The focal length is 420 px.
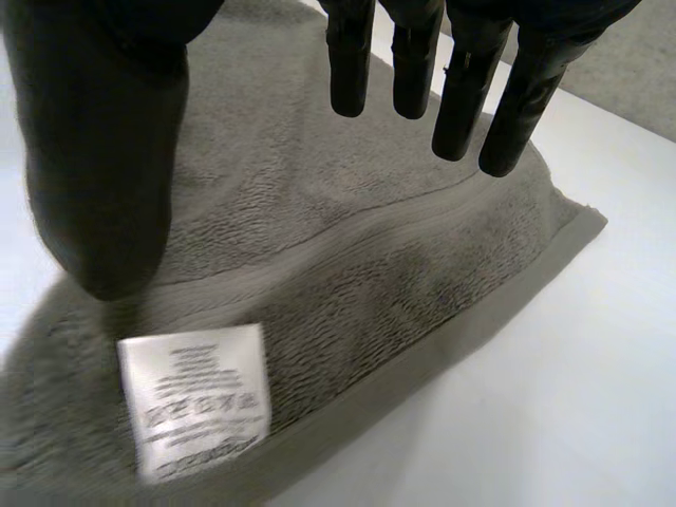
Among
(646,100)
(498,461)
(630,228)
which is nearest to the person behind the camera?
(498,461)

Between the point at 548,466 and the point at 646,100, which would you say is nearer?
the point at 548,466

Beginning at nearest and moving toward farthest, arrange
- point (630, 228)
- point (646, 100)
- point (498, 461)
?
point (498, 461)
point (630, 228)
point (646, 100)

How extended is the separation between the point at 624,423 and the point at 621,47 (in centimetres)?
48.7

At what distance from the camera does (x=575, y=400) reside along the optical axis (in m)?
0.280

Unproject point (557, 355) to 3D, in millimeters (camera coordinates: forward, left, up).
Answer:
(301, -162, -77)

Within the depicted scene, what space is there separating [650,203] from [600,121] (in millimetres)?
148

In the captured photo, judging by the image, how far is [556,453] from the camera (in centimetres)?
25.9

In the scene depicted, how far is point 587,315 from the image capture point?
333mm

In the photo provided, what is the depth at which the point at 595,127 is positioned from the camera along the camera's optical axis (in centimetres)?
52.5

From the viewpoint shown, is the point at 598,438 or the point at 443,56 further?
the point at 443,56

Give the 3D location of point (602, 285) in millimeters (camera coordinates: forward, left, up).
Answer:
(358, -233, -31)

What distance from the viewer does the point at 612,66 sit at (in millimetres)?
545

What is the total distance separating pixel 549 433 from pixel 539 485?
1.33 inches

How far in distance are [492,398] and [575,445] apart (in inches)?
2.26

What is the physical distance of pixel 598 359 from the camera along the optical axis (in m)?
0.304

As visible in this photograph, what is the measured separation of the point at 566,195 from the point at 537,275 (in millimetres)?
131

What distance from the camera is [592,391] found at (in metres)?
0.286

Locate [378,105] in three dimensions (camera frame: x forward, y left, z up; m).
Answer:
(0.437, -0.047, 0.152)

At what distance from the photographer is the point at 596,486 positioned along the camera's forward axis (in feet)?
0.816

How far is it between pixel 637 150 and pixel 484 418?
436 mm

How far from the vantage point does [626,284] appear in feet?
1.194

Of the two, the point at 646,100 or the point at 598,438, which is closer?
the point at 598,438
